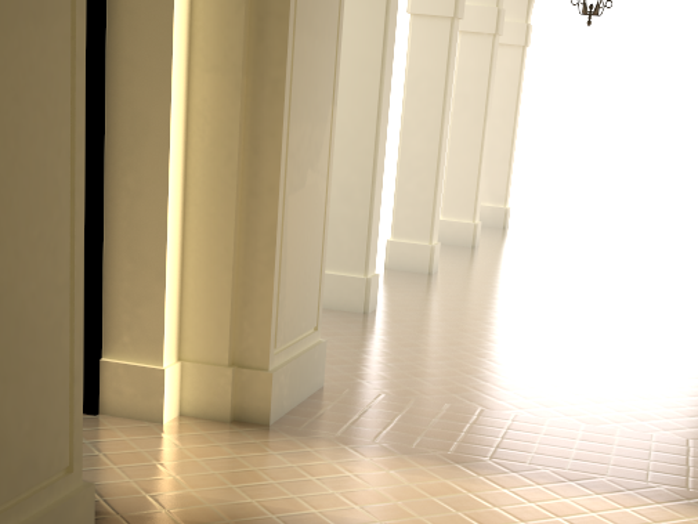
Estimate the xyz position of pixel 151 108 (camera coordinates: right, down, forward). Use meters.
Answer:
(-1.40, -1.06, 9.04)

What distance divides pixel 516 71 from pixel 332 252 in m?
11.8

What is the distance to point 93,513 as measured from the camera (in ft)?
21.5

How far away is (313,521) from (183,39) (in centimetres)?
369

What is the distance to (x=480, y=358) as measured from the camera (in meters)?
12.6

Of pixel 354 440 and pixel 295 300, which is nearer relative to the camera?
pixel 354 440

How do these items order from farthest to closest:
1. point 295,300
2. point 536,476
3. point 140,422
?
point 295,300
point 140,422
point 536,476

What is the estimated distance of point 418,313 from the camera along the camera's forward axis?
49.1ft

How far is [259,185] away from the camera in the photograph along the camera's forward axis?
9.31 m

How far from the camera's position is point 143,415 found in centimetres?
930

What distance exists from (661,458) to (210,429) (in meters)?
3.56

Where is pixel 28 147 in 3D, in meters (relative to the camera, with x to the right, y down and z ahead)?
(-1.44, -0.50, 5.73)

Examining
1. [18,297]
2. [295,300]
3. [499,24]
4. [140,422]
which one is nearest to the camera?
[18,297]

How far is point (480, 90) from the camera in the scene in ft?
71.1

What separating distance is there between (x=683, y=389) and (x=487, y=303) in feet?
14.6

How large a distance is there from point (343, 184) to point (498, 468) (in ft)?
20.6

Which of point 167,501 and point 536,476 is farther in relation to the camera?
point 536,476

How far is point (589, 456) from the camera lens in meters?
9.31

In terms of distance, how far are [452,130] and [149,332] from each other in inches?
524

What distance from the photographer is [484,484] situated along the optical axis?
8407 mm

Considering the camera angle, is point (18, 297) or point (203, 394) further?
point (203, 394)

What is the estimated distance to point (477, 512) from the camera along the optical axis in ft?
25.6

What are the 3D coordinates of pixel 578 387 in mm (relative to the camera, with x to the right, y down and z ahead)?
(2224, 1199, 11667)
